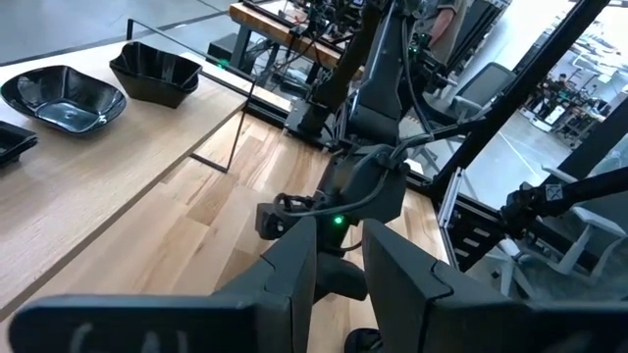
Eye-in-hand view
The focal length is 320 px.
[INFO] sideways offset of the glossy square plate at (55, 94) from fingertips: 26.0cm left
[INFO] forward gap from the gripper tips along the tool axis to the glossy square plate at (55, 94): 21.3cm
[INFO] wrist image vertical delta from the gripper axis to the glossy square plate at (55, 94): 2.9cm up
